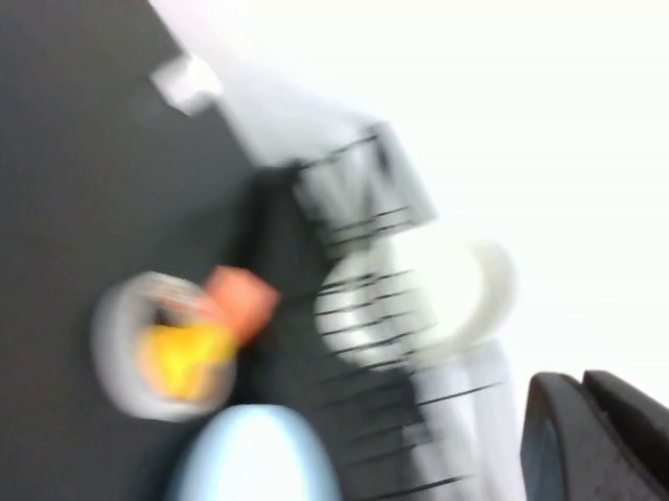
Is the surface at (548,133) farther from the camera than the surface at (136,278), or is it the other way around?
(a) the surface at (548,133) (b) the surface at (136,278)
(a) the surface at (548,133)
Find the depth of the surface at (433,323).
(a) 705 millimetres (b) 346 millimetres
(a) 705 millimetres
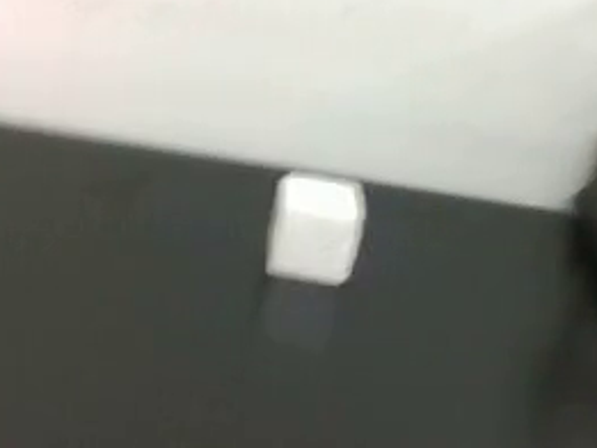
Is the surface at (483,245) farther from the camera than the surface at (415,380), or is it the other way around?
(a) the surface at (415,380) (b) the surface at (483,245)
(b) the surface at (483,245)
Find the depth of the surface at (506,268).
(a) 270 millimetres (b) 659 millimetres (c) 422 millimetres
(b) 659 millimetres
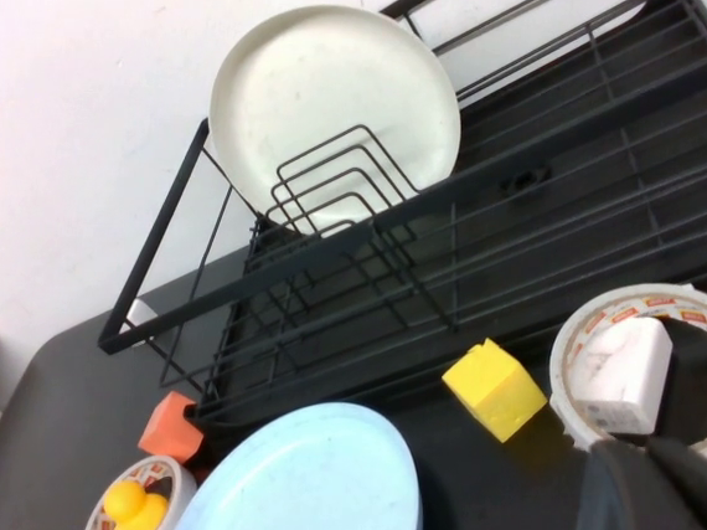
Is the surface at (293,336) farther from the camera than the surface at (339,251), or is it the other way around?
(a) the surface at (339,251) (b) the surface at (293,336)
(b) the surface at (293,336)
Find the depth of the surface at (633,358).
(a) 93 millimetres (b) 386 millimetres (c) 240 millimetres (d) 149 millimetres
(b) 386 millimetres
